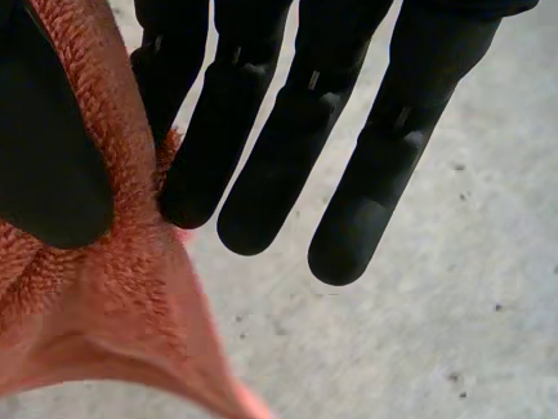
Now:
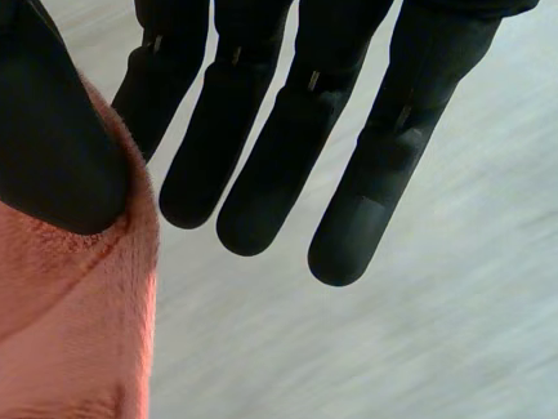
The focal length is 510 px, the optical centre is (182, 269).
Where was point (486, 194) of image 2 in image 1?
[420, 340]
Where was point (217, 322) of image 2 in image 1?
out of view
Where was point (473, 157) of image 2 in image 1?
[401, 305]
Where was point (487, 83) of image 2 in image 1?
[401, 231]
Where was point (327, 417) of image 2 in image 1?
out of view
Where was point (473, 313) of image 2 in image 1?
out of view
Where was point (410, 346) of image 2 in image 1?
out of view
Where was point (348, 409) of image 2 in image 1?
out of view
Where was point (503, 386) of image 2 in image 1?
out of view
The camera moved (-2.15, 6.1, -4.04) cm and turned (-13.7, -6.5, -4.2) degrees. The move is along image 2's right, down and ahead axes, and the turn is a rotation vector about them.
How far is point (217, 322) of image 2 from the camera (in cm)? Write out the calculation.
Match in image 1: out of view, so can't triangulate
Depth by eye ≈ 57.5 cm
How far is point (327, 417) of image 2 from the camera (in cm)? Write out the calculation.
Match in image 1: out of view, so can't triangulate
Depth by eye ≈ 58.1 cm
